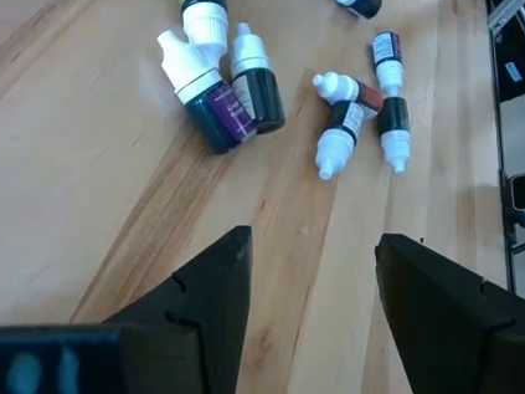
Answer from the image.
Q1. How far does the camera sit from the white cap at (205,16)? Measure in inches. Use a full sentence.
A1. The white cap at (205,16) lies at roughly 5.0 in from the camera.

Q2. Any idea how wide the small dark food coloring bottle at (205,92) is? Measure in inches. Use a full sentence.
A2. The estimated width of the small dark food coloring bottle at (205,92) is 0.5 in.

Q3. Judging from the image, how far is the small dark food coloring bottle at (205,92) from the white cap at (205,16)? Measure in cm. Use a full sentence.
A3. The segment joining the small dark food coloring bottle at (205,92) and the white cap at (205,16) has a length of 2.7 cm.

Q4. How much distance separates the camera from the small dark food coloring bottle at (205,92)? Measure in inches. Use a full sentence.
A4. The estimated depth of the small dark food coloring bottle at (205,92) from the camera is 4.6 in.

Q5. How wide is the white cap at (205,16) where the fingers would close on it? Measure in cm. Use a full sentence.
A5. To fit around the white cap at (205,16), the fingers should spread 1.2 cm.

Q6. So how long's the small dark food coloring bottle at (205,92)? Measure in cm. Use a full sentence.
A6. In real life, the small dark food coloring bottle at (205,92) is about 4.0 cm long.

